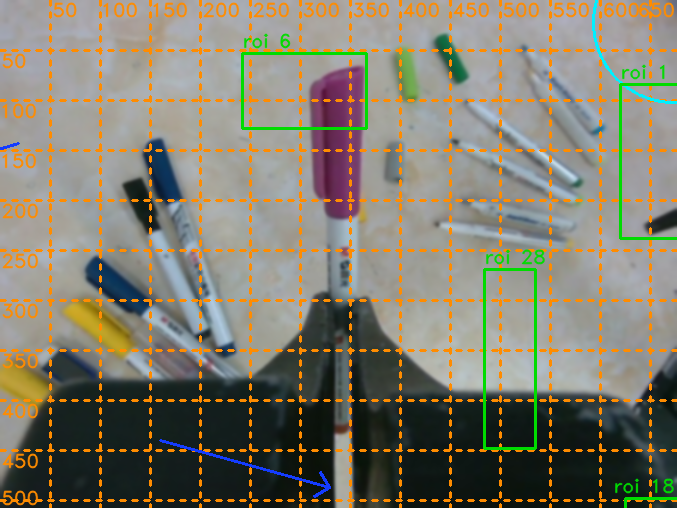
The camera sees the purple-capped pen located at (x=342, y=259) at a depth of 13.0 cm.
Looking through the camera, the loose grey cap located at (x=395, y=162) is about 30.9 cm away.
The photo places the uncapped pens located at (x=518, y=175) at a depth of 34.8 cm.
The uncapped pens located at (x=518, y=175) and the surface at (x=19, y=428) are 38.0 cm apart.
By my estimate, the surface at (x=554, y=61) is 39.7 cm from the camera.
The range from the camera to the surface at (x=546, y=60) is 37.8 cm.
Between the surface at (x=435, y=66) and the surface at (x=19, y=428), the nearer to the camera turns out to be the surface at (x=19, y=428).
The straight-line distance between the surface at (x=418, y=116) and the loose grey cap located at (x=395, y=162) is 5.4 cm.
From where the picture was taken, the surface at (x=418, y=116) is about 33.4 cm away.
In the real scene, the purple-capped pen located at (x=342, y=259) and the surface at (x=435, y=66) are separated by 28.2 cm, point to point.
